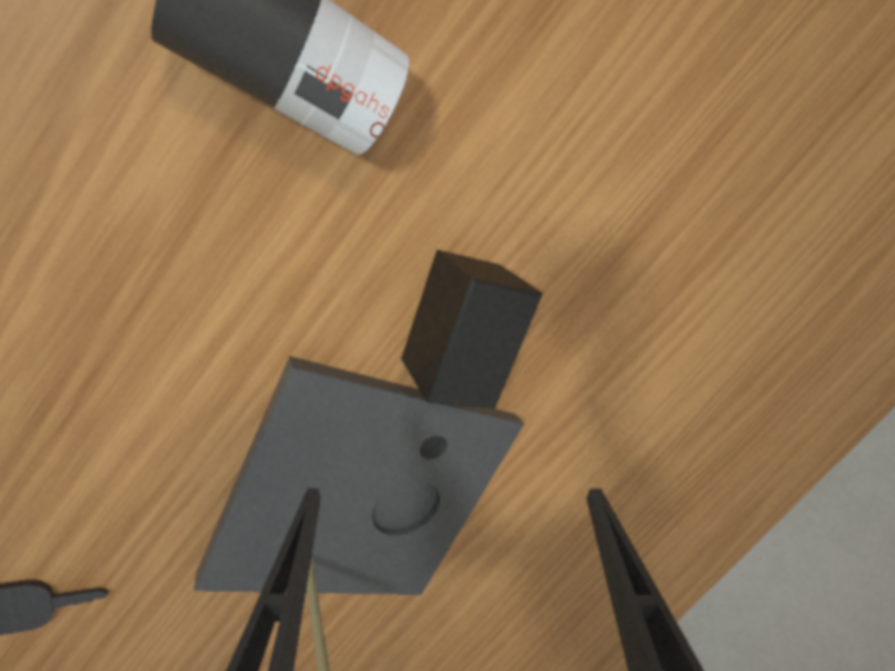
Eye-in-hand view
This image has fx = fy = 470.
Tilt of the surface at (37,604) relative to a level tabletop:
0°
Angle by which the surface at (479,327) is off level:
0°
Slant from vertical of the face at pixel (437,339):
0°
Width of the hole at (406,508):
4 cm
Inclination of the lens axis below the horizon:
55°
